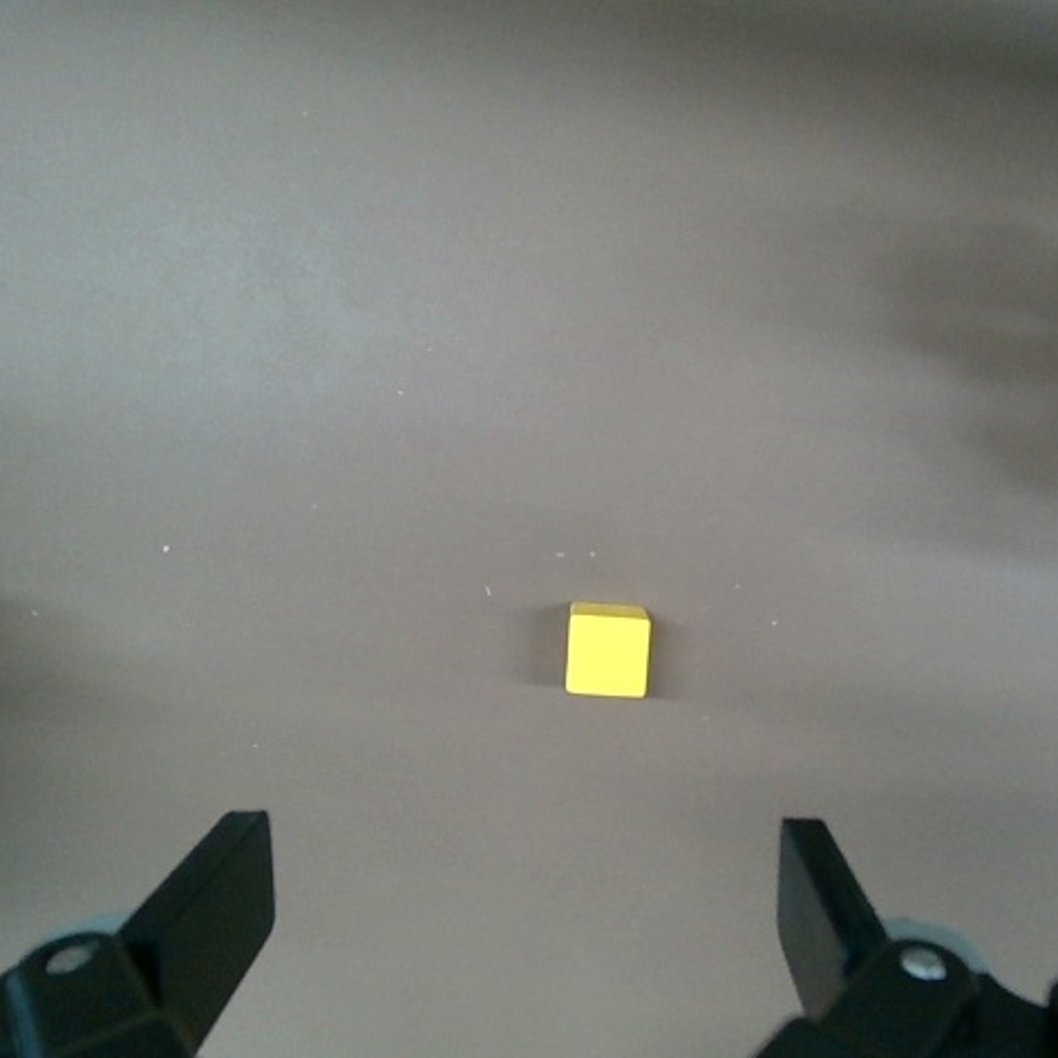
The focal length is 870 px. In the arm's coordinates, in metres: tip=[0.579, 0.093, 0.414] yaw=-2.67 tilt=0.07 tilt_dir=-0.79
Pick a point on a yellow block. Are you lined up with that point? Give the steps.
Yellow block: pixel (607, 649)
Going straight down, the gripper lands at: (584, 583)
Gap right in the picture ~ 0.015 m
Gap up in the picture ~ -0.036 m
Picture right, in the arm's axes = (cos(yaw), sin(yaw)) = (cos(-2.67), sin(-2.67)) = (-0.891, -0.454)
Picture up, in the arm's axes = (-sin(yaw), cos(yaw)) = (0.454, -0.891)
Move = gap right * picture right + gap up * picture up = 0.015 * (-0.891, -0.454) + (-0.036) * (0.454, -0.891) = (-0.030, 0.025) m
New position = tip + move = (0.579, 0.093) + (-0.030, 0.025) = (0.549, 0.118) m
Length of the move = sqrt((-0.030)**2 + 0.025**2) = 0.039 m
Lined up (within 0.02 m)? 0.039 >= 0.02, so no
